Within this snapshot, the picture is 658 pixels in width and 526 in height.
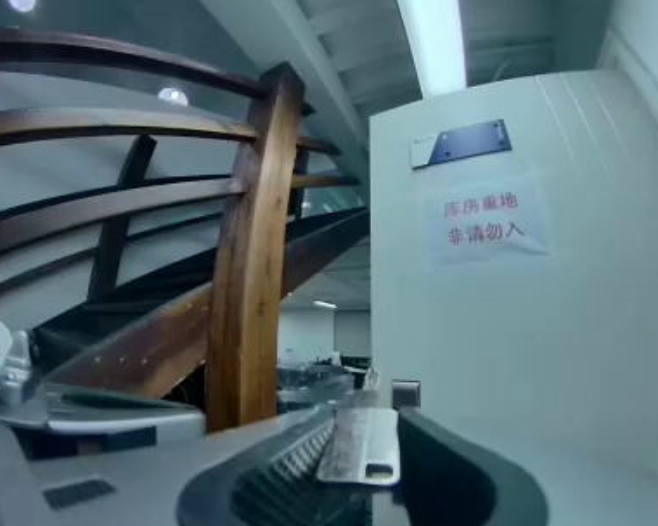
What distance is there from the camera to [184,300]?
26.75 inches

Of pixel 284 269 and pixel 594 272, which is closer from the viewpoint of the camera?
pixel 594 272

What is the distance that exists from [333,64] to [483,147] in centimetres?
97.6

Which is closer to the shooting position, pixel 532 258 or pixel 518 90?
pixel 532 258

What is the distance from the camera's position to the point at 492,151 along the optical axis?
58.5 centimetres

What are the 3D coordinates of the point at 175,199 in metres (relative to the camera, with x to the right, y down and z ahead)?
(-0.366, -0.150, 0.586)

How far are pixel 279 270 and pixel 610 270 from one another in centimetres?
87.3

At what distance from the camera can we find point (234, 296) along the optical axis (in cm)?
70.5

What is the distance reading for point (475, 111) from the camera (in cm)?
64.0

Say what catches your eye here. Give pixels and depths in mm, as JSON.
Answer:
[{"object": "lock plate", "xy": [407, 393], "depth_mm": 555}, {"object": "key", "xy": [361, 442], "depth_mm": 89}]

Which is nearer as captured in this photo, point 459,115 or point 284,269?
point 459,115

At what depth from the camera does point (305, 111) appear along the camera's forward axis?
48.29 inches

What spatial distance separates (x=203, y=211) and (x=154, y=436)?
226.1 cm

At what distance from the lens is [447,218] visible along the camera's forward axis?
61.5 centimetres

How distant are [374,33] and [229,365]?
1445 millimetres

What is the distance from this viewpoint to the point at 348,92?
4.353 ft

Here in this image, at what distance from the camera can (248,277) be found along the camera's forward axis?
707 millimetres

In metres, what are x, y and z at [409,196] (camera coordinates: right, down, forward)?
(0.220, -0.187, 0.692)
